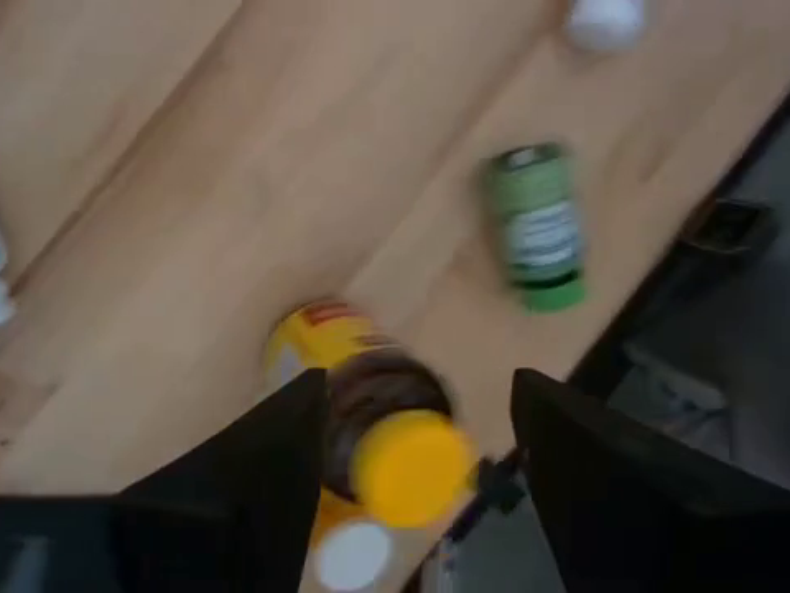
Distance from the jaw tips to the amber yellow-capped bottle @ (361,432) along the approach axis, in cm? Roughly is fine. 9 centimetres.
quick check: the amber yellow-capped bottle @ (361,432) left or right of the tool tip For the amber yellow-capped bottle @ (361,432), it's left.
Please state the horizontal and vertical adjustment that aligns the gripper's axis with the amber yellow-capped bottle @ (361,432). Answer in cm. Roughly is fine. Shift 2 centimetres to the left and 7 centimetres down.
